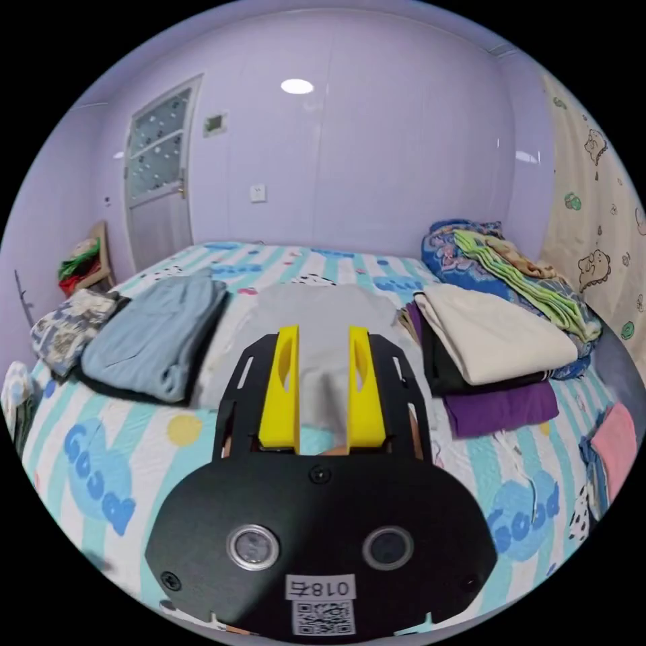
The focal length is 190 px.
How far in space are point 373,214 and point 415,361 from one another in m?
0.835

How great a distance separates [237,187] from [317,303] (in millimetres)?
920

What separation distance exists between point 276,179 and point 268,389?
1.064 m

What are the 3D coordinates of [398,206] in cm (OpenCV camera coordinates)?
(37.7, -62.5, 80.2)

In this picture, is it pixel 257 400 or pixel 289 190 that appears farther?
pixel 289 190

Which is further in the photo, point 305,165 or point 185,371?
point 305,165

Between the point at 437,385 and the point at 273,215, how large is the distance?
1.026 meters

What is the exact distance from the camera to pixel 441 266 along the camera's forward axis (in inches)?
27.30

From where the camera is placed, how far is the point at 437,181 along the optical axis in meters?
0.694

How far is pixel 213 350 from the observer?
1.031 feet

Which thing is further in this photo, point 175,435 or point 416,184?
point 416,184

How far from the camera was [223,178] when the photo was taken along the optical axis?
2.449 ft

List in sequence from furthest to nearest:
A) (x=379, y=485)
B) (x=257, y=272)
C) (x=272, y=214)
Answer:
(x=272, y=214), (x=257, y=272), (x=379, y=485)

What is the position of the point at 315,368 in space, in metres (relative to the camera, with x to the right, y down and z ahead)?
(-0.012, 0.056, 0.267)

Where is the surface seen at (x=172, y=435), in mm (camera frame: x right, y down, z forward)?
(-212, 148, 188)

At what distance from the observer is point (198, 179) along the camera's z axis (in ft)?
2.404

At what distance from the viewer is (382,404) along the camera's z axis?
0.070m

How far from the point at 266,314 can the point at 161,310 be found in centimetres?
24.5

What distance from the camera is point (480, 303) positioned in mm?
321

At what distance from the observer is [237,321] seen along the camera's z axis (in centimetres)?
38.6

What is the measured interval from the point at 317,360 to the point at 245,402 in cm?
20.9

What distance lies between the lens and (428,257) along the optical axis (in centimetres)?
78.8

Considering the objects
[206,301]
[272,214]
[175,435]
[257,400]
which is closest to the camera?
[257,400]
